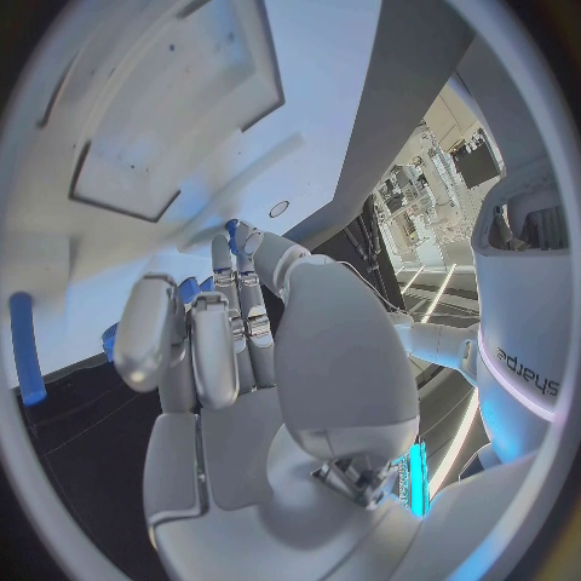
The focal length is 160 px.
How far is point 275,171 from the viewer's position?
0.105 m

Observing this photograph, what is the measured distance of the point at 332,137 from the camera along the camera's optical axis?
102 millimetres

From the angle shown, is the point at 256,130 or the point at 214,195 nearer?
the point at 256,130

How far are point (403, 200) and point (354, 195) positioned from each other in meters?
3.896

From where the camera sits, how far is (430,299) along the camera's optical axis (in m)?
3.060

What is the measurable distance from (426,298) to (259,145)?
4.706 meters

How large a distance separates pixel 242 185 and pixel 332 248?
1.978 feet

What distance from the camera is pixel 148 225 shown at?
0.072 meters

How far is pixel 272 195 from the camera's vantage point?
131mm

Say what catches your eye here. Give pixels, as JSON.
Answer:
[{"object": "blue peg", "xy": [24, 345]}]

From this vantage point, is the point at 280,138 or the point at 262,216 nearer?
the point at 280,138

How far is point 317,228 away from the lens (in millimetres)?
359

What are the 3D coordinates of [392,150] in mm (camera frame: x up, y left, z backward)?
(164, -159, -175)

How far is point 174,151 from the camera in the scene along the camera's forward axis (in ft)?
0.128

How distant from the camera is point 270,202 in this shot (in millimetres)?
139

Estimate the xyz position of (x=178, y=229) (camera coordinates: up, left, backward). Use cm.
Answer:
(3.2, 7.1, -9.3)

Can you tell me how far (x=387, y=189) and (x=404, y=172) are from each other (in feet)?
1.772
